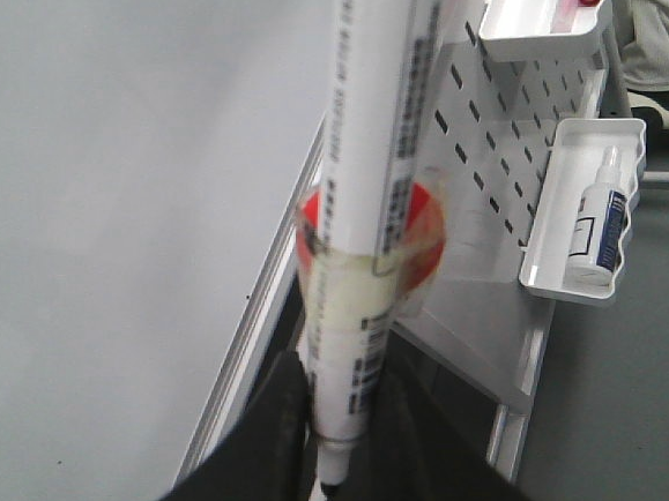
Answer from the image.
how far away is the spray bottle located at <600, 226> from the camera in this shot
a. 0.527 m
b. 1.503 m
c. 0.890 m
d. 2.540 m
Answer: a
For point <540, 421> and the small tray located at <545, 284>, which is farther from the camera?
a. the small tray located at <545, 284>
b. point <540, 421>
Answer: b
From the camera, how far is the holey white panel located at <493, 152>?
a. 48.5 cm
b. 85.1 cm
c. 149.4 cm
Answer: a
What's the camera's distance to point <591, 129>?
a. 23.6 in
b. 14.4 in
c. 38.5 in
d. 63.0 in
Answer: a
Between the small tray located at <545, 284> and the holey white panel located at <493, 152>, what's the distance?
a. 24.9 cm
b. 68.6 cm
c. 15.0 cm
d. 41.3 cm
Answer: c
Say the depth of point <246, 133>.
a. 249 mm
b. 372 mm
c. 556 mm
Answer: a
